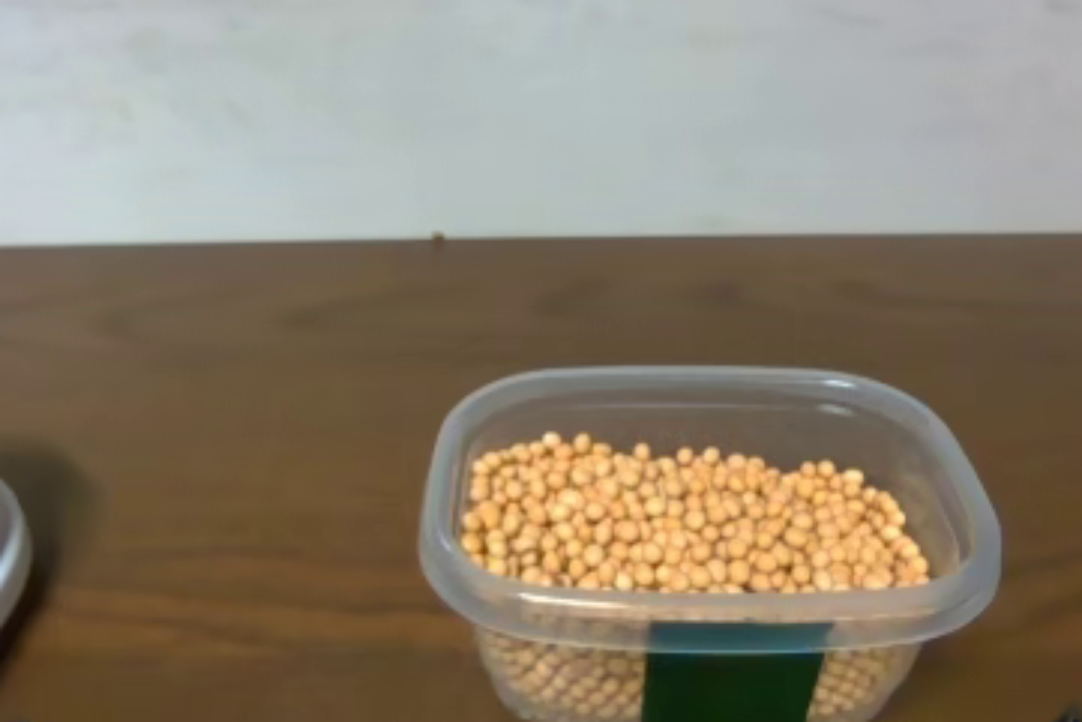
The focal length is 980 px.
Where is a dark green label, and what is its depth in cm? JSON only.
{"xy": [729, 699], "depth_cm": 27.6}
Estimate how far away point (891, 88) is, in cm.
55.1
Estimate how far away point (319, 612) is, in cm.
34.9
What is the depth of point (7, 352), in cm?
51.4
